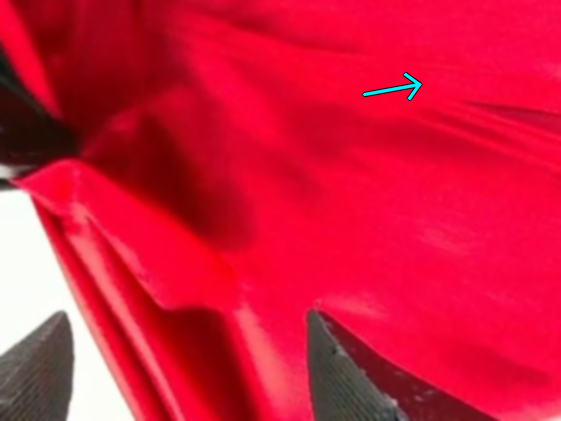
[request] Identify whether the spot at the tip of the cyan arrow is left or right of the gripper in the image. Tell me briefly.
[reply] Hmm, right.
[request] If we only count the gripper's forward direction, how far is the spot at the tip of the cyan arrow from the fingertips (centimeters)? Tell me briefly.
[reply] Still 5.3 centimeters.
